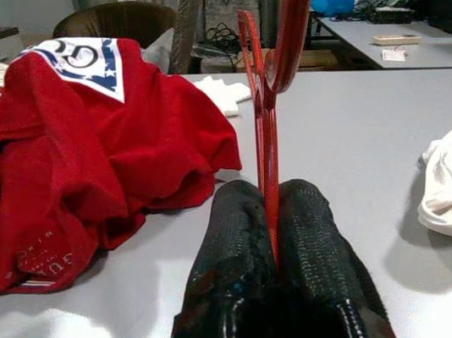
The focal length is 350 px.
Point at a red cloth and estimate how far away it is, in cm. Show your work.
Position in the image: (93, 139)
Endpoints: (11, 64), (122, 242)
Size in the image = √((122 - 11)² + (242 - 64)²) = 210 px
Actual size ≈ 18.1 cm
Distance = focal length · actual size / size in the image = 350 · 18.1 / 210 = 30.2 cm
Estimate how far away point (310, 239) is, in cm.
6.5
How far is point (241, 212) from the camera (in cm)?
7.3
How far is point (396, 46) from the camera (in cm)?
90.7
